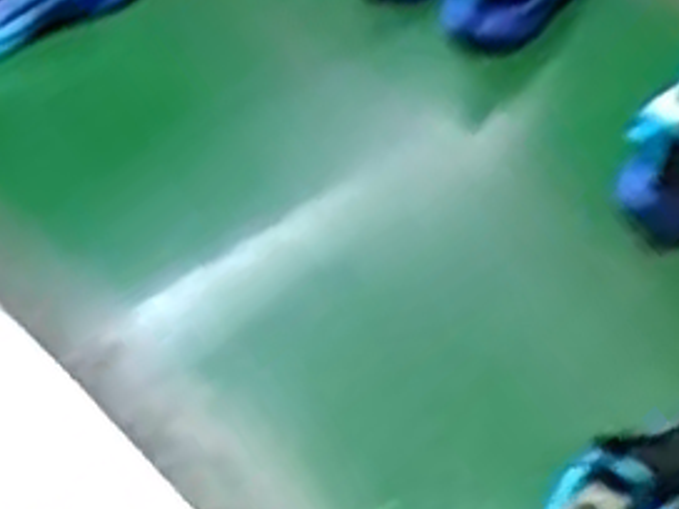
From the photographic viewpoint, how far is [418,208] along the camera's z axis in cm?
138.4

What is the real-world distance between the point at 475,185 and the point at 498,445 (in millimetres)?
253

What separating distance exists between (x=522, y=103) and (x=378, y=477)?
0.39 metres

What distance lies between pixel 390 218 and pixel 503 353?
0.18 metres

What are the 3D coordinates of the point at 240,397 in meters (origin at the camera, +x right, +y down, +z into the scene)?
(-0.086, 0.125, 1.306)

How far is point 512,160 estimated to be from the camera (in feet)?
4.55

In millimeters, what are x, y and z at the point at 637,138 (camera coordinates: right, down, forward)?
(233, -91, 1148)

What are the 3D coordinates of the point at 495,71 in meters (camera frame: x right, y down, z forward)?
(0.151, -0.178, 1.426)

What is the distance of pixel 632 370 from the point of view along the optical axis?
1.29m

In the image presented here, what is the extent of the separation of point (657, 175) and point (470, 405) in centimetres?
26.0

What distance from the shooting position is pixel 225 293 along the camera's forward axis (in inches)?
53.09

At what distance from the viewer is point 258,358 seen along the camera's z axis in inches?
52.18

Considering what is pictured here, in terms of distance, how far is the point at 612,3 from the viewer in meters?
1.41

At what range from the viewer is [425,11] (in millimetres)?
1477

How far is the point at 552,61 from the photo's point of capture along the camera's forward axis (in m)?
1.42

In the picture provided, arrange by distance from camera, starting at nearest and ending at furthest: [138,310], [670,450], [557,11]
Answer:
1. [670,450]
2. [138,310]
3. [557,11]

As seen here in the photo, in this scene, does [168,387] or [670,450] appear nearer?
[670,450]

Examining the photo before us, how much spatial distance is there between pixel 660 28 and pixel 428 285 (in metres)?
0.34

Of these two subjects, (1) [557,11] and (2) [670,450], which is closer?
(2) [670,450]

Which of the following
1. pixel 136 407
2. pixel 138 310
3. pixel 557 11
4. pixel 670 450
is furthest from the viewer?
pixel 557 11

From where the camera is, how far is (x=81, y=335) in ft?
4.25

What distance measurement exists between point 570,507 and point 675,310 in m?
0.41

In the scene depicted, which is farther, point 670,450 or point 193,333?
point 193,333
